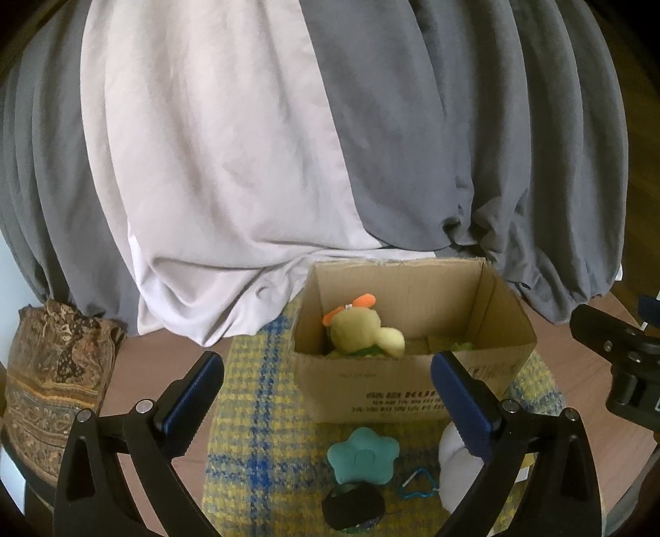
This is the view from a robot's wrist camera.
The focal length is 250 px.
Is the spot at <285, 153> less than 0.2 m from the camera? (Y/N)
N.
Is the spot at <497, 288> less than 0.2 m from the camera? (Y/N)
N.
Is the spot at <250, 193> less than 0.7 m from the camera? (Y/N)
Y.
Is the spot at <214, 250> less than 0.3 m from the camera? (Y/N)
N.
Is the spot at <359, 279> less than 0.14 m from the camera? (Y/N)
N.
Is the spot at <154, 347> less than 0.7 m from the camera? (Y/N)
Y.
